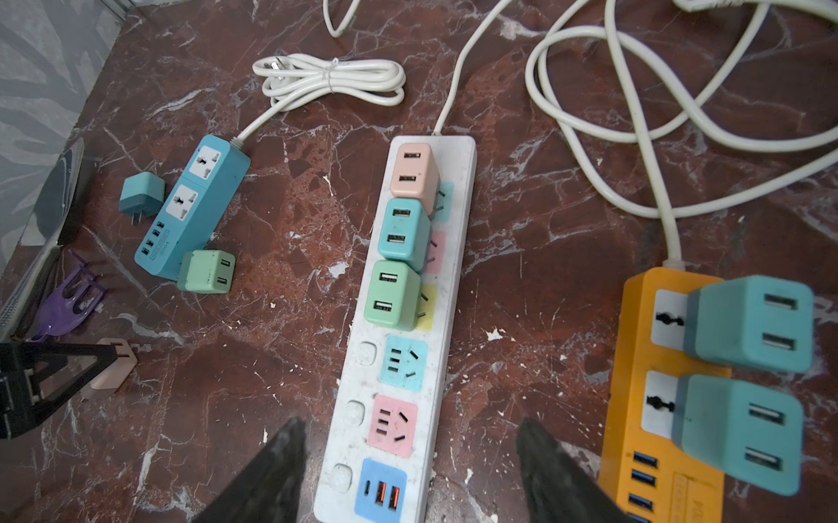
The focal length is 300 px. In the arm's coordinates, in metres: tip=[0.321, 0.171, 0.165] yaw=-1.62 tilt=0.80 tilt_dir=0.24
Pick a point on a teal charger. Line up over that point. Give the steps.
Teal charger: at (737, 427)
Spot straight below the gripper: (459, 387)
Gap right in the image: about 0.134 m
Gap up in the image: about -0.007 m
Image right, in the arm's axes = (cos(yaw), sin(yaw)) = (cos(-1.62), sin(-1.62)) = (-0.049, -0.999)
Image up, in the arm's axes = (-sin(yaw), cos(yaw)) = (0.999, -0.049)
Move = gap right * image right + gap up * image up = 0.134 * (-0.049, -0.999) + (-0.007) * (0.999, -0.049) = (-0.014, -0.134) m
Goal = tip + move = (0.321, 0.171) + (-0.014, -0.134) = (0.307, 0.037) m
Length of the move = sqrt((-0.014)^2 + (-0.134)^2) = 0.135 m
Already lined up (within 0.02 m)? 0.135 >= 0.02, so no
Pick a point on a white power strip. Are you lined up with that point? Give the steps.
White power strip: at (376, 342)
Spot straight below the gripper: (459, 387)
Gap right in the image: about -0.061 m
Gap up in the image: about 0.033 m
Image right, in the arm's axes = (cos(yaw), sin(yaw)) = (cos(-1.62), sin(-1.62)) = (-0.049, -0.999)
Image up, in the arm's axes = (-sin(yaw), cos(yaw)) = (0.999, -0.049)
Move = gap right * image right + gap up * image up = -0.061 * (-0.049, -0.999) + 0.033 * (0.999, -0.049) = (0.036, 0.059) m
Goal = tip + move = (0.321, 0.171) + (0.036, 0.059) = (0.357, 0.230) m
Length of the move = sqrt(0.036^2 + 0.059^2) = 0.069 m
Lined up (within 0.02 m)? 0.069 >= 0.02, so no
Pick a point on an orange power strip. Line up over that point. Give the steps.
Orange power strip: at (661, 485)
Spot straight below the gripper: (459, 387)
Gap right in the image: about 0.117 m
Gap up in the image: about -0.045 m
Image right, in the arm's axes = (cos(yaw), sin(yaw)) = (cos(-1.62), sin(-1.62)) = (-0.049, -0.999)
Image up, in the arm's axes = (-sin(yaw), cos(yaw)) = (0.999, -0.049)
Move = gap right * image right + gap up * image up = 0.117 * (-0.049, -0.999) + (-0.045) * (0.999, -0.049) = (-0.051, -0.115) m
Goal = tip + move = (0.321, 0.171) + (-0.051, -0.115) = (0.270, 0.056) m
Length of the move = sqrt((-0.051)^2 + (-0.115)^2) = 0.126 m
Already lined up (within 0.02 m)? 0.126 >= 0.02, so no
